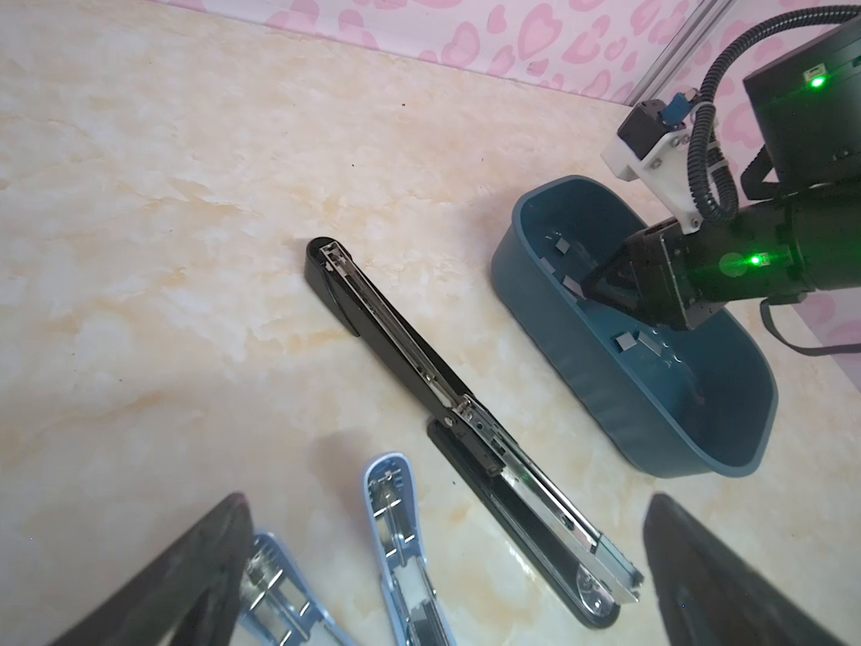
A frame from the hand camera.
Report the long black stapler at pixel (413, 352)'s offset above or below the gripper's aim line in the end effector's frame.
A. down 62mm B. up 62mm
A.
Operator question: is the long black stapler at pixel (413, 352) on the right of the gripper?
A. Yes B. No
B.
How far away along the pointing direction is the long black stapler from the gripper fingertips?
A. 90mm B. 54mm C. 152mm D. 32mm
C.
